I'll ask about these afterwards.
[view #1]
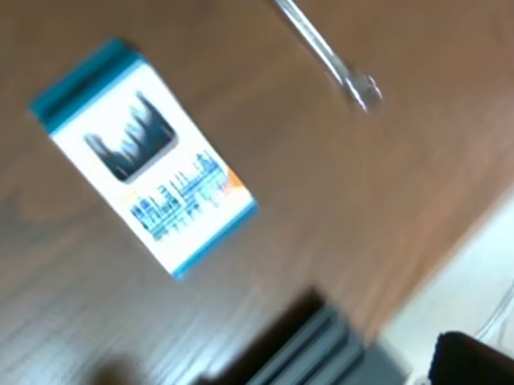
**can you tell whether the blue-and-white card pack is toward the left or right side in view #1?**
left

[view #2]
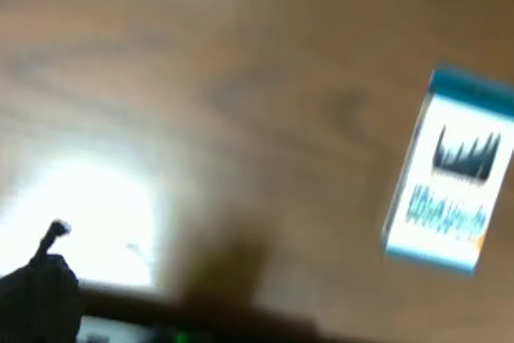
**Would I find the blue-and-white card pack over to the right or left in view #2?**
right

